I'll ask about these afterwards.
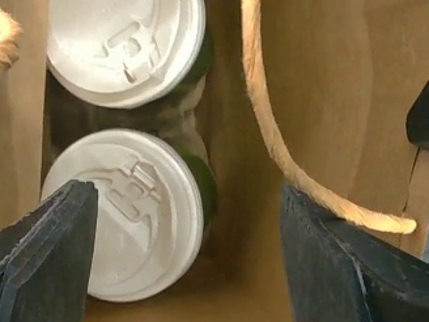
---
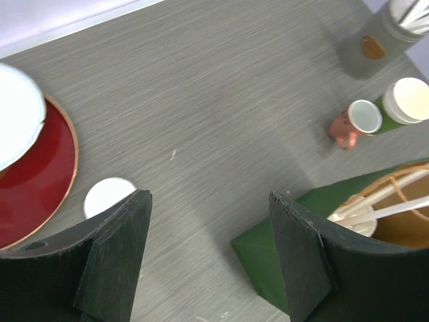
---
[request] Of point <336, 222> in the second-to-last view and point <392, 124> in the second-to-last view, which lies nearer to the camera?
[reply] Point <336, 222> in the second-to-last view sits closer.
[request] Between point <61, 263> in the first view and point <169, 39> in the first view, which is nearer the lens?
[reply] Looks like point <61, 263> in the first view.
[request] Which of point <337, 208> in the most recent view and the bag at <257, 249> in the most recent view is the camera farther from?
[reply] the bag at <257, 249> in the most recent view
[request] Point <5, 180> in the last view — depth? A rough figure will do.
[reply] It's roughly 44 cm from the lens.
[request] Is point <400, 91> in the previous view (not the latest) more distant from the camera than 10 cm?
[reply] Yes
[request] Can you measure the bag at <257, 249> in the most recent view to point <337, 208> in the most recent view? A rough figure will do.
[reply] Roughly 13 cm in a straight line.
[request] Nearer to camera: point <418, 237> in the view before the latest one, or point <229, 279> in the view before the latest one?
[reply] Should be point <418, 237> in the view before the latest one.
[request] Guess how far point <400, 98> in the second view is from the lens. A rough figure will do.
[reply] It's roughly 48 cm from the lens.
